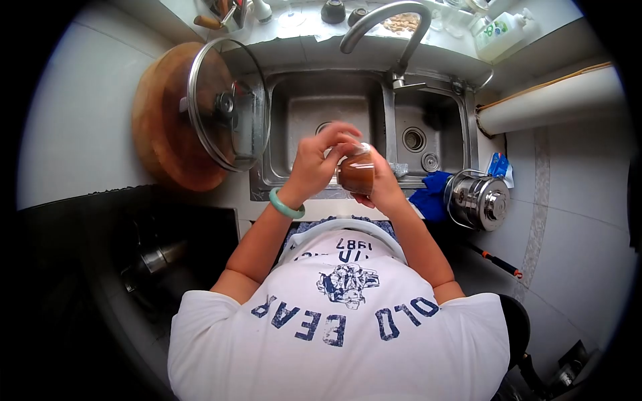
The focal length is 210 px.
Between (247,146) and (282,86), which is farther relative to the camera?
(282,86)

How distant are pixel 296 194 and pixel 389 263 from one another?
0.172 metres

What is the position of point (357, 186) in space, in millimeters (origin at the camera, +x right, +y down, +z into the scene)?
(42, -20, 309)

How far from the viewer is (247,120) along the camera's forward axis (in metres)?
0.564

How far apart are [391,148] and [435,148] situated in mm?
308

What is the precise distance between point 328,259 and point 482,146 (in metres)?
0.710

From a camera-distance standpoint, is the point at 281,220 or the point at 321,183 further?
the point at 281,220

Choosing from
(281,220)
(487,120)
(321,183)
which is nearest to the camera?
(321,183)

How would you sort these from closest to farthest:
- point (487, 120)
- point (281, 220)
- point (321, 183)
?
point (321, 183) < point (281, 220) < point (487, 120)

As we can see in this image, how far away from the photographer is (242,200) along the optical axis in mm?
643

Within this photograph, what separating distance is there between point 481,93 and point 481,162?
0.304 m

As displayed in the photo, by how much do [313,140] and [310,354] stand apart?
253 millimetres

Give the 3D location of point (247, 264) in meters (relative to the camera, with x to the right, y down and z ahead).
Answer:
(-0.148, 0.115, 0.334)

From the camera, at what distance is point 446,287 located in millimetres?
314

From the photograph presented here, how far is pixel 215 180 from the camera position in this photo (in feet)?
1.499

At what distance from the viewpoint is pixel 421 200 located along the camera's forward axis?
2.026 ft

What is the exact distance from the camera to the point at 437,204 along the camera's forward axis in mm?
612

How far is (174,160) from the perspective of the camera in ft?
0.982

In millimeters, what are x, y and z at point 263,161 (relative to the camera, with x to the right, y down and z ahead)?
(-212, -122, 619)

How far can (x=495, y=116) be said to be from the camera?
48.9 centimetres

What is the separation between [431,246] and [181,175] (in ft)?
1.590

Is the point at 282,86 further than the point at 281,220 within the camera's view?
Yes

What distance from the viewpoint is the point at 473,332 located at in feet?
0.523
